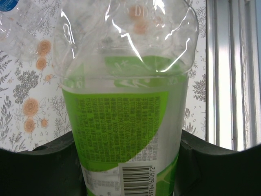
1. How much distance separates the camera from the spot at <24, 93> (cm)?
37.6 centimetres
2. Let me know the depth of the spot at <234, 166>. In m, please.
0.045 metres
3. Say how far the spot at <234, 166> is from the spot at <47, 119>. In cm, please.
37.5 centimetres
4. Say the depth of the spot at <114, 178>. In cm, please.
6.8 centimetres
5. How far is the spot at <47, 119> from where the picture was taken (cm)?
35.4 centimetres
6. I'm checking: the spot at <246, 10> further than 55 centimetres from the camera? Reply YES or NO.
NO
